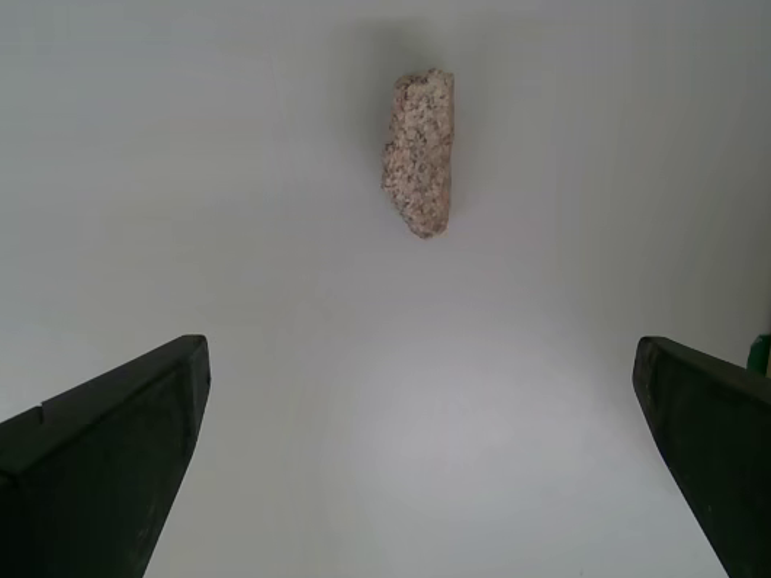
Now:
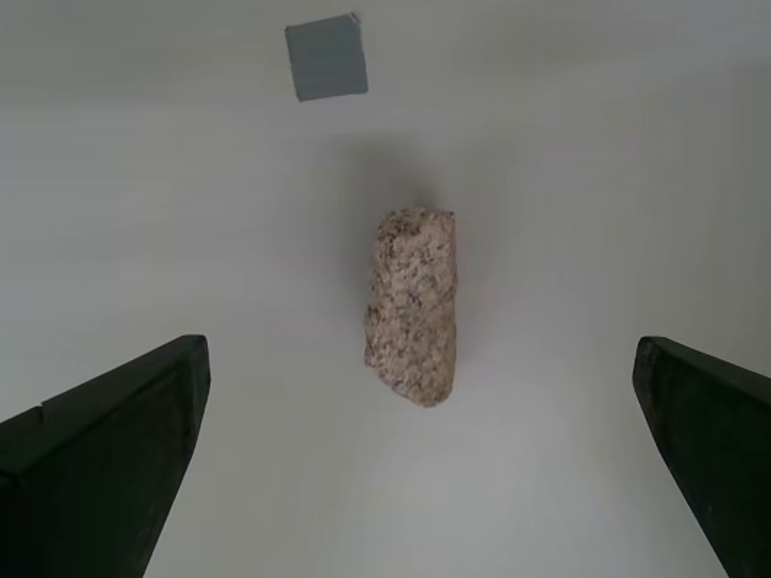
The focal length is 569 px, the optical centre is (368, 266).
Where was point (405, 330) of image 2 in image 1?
[413, 160]
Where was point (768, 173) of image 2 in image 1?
[702, 63]
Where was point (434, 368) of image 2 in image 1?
[434, 200]
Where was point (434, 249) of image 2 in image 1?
[438, 97]
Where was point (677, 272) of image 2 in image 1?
[627, 142]
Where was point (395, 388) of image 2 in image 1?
[403, 210]
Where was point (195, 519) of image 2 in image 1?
[238, 334]
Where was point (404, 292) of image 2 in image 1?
[413, 128]
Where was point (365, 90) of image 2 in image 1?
out of view
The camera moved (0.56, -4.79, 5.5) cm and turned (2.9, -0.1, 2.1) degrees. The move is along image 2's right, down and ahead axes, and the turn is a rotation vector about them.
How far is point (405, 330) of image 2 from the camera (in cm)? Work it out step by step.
Same point in image 1: (413, 160)
Lens distortion: small
Without the rotation = (413, 160) rotated by (-2.9, 0.1, -2.1) degrees = (410, 188)
Parallax in y = 188 - 330 = -142 px
Pixels from centre = 188 - 266 = -78 px
Depth = (focal length * move down - pixels from centre * move ahead) / parallax = (569 * (-4.79) - (-78) * 5.5) / (-142) = (-2725.51 - (-429)) / (-142) = -2296.51 / (-142) = 16.2 cm
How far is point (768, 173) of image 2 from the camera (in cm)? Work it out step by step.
Same point in image 1: (702, 63)
Lens distortion: small
Without the rotation = (702, 63) rotated by (-2.9, 0.1, -2.1) degrees = (691, 83)
Parallax in y = 83 - 173 = -90 px
Pixels from centre = 83 - 266 = -183 px
Depth = (focal length * move down - pixels from centre * move ahead) / parallax = (569 * (-4.79) - (-183) * 5.5) / (-90) = (-2725.51 - (-1006.5)) / (-90) = -1719.01 / (-90) = 19.1 cm
